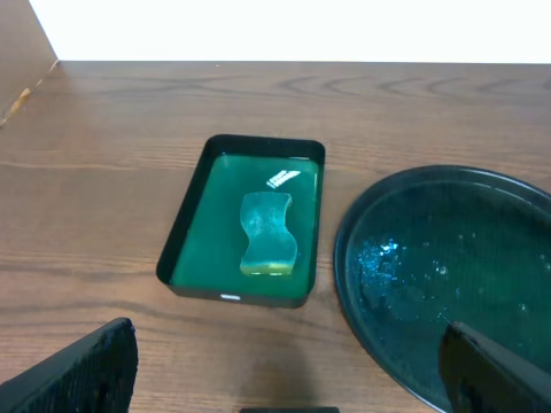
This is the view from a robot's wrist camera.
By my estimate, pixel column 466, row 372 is 3 inches from the camera.
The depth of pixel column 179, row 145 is 26 inches.
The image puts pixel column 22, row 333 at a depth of 17 inches.
